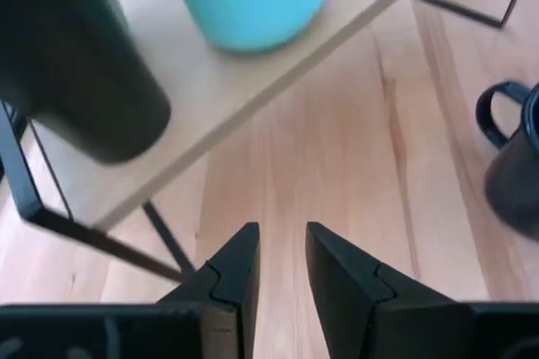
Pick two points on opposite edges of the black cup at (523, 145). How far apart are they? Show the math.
Real size ≈ 10.8 cm
Edge pixels: (523, 85), (523, 233)
Size in pixels = 233 - 85 = 148 px
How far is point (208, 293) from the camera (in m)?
0.061
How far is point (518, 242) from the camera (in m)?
0.241
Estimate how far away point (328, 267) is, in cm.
8.2
